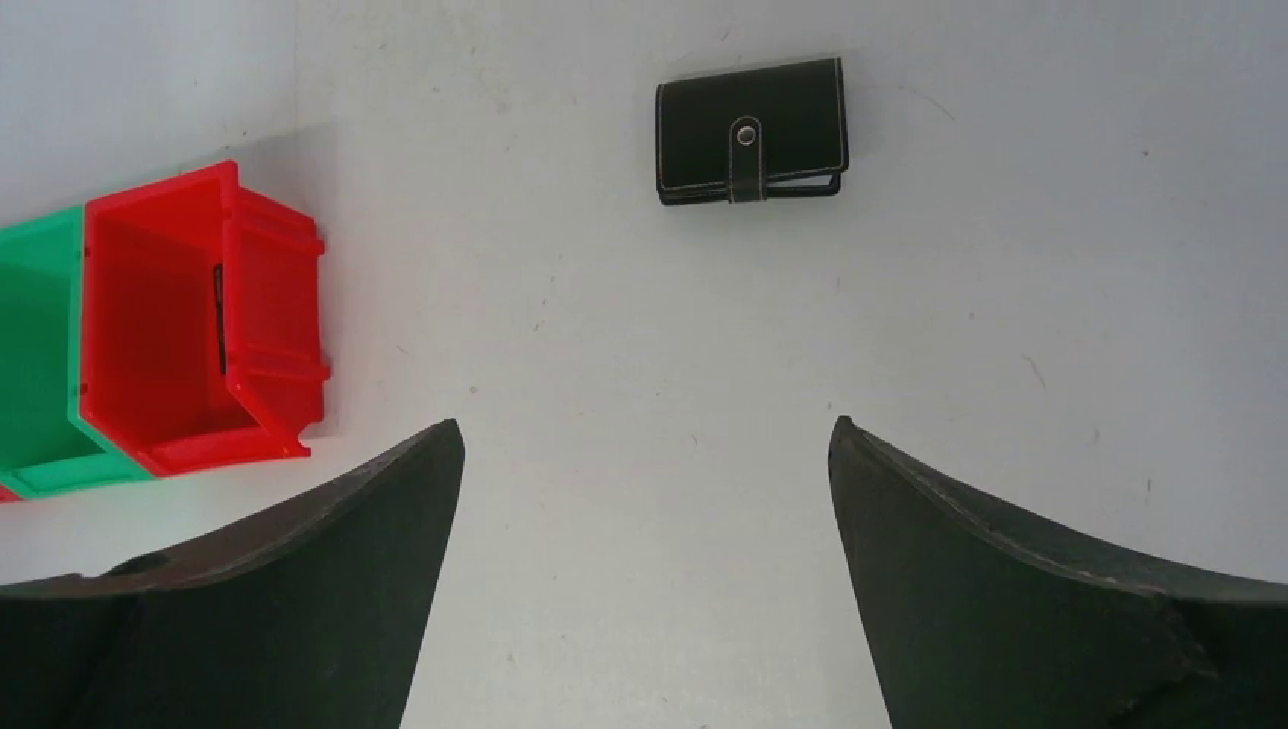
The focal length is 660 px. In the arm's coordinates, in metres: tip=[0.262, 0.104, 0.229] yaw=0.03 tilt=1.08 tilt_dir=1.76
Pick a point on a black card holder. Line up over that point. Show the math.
Black card holder: at (751, 132)
Spot straight below the gripper: (764, 456)
Error right in the image ≈ 0.002 m
Error up in the image ≈ 0.172 m
Image right, in the arm's axes = (cos(yaw), sin(yaw)) = (cos(0.03), sin(0.03)) = (1.000, 0.030)
Image up, in the arm's axes = (-sin(yaw), cos(yaw)) = (-0.030, 1.000)
Move = error right × image right + error up × image up = 0.002 × (1.000, 0.030) + 0.172 × (-0.030, 1.000) = (-0.003, 0.172) m
Goal = tip + move = (0.262, 0.104) + (-0.003, 0.172) = (0.259, 0.276) m
Distance to move = √((-0.003)² + 0.172²) = 0.172 m
Already lined up (within 0.02 m)? 0.172 ≥ 0.02, so no
